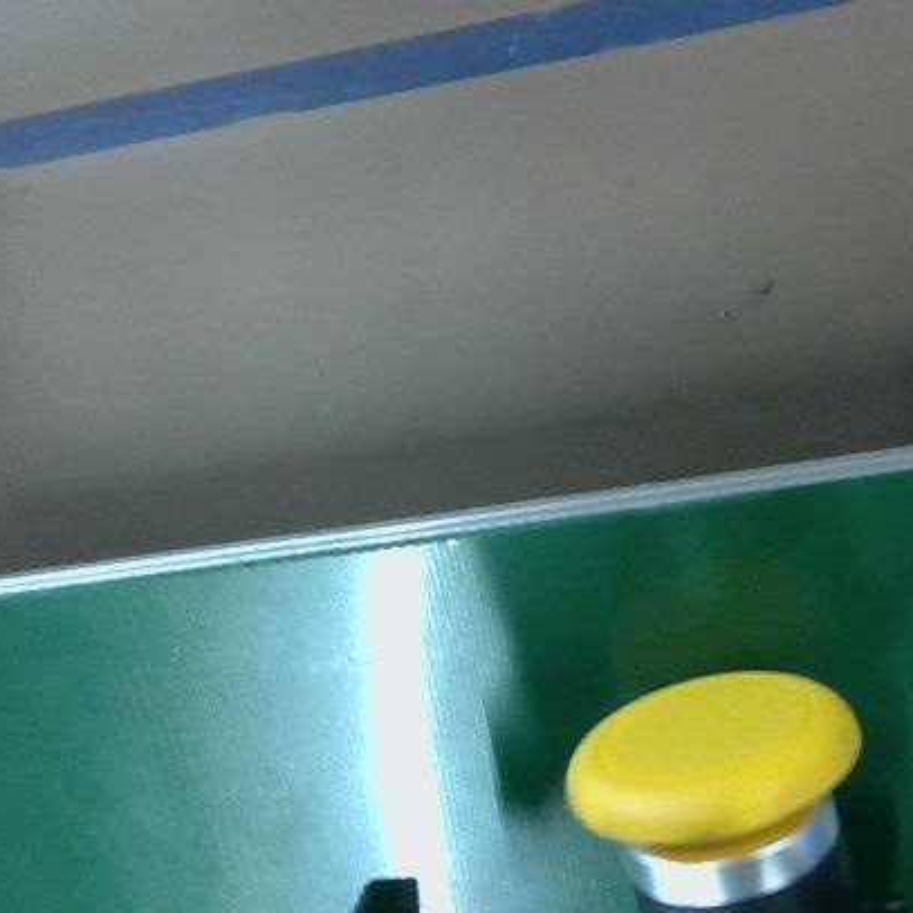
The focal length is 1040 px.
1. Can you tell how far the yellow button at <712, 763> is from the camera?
13.5 cm.
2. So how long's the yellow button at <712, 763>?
4.0 cm.
